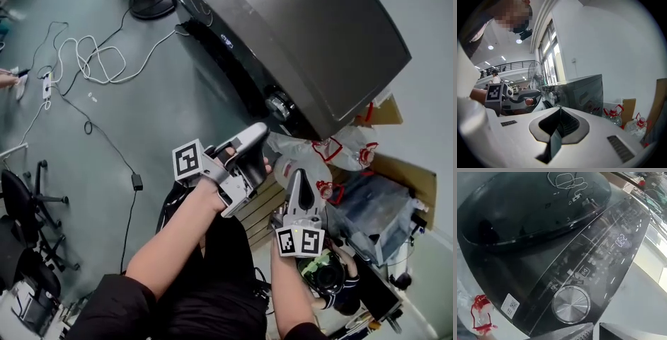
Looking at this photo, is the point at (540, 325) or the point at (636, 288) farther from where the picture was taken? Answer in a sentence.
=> Of the point at (540, 325) and the point at (636, 288), the one sitting further away is the point at (636, 288).
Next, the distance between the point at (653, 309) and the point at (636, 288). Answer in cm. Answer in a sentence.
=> The distance from the point at (653, 309) to the point at (636, 288) is 39.9 centimetres.
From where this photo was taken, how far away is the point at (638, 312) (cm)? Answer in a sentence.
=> In camera coordinates, the point at (638, 312) has a depth of 63.3 centimetres.
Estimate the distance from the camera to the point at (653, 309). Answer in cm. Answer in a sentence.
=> From where the picture was taken, the point at (653, 309) is about 60.3 centimetres away.
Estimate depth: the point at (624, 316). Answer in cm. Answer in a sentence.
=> The photo places the point at (624, 316) at a depth of 65.2 centimetres.
